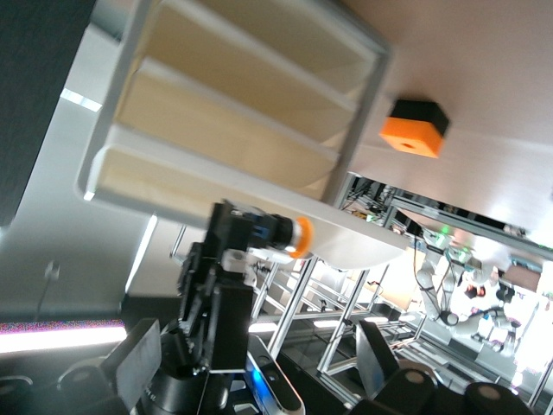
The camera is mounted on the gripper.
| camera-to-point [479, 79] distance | 0.404 metres |
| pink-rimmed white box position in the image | Not in this picture |
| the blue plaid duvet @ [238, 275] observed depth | No blue plaid duvet in this image |
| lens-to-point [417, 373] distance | 0.105 metres |
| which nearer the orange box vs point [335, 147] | Point [335, 147] |
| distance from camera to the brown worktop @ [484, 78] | 0.397 metres |
